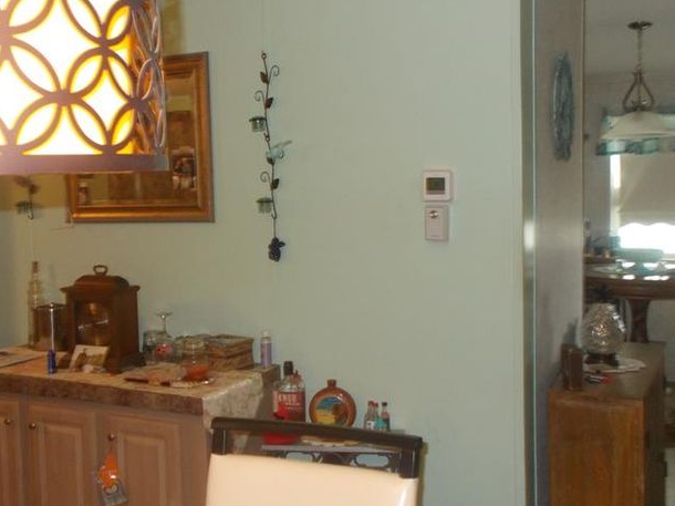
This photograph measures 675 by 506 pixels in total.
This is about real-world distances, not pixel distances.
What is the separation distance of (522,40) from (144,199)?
1.57 metres

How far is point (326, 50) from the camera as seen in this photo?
2720 mm

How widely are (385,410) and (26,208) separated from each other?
1.81 m

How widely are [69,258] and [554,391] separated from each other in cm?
204

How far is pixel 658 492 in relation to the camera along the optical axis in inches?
124

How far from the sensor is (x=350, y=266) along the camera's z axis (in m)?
2.76

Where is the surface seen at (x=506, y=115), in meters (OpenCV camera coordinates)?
(0.54, -0.44, 2.48)

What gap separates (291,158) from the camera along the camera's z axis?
2823 mm

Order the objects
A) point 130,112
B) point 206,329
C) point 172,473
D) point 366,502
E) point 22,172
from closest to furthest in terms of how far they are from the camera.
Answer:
point 22,172, point 130,112, point 366,502, point 172,473, point 206,329

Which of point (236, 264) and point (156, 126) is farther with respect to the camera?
point (236, 264)

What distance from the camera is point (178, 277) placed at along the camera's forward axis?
3095 millimetres

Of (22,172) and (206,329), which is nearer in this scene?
(22,172)

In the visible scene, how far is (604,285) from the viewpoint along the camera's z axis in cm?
470

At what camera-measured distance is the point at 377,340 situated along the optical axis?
8.97ft

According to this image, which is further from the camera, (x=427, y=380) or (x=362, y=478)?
(x=427, y=380)

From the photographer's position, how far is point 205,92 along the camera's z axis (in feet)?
9.62

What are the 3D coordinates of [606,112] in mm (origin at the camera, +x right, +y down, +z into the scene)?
(2222, -1161, 6443)

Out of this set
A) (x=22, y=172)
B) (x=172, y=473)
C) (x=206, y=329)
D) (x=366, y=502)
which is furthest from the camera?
(x=206, y=329)

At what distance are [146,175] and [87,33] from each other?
2.47 m

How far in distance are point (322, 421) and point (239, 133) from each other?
1086 millimetres

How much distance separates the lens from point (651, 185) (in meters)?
6.34

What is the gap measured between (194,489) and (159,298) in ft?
2.89

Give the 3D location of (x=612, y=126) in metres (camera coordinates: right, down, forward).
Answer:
(1.67, -0.77, 4.74)
